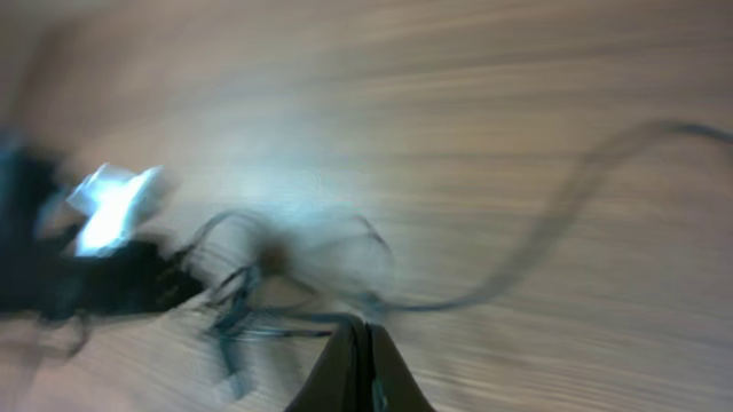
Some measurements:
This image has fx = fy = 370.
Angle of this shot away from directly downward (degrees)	27
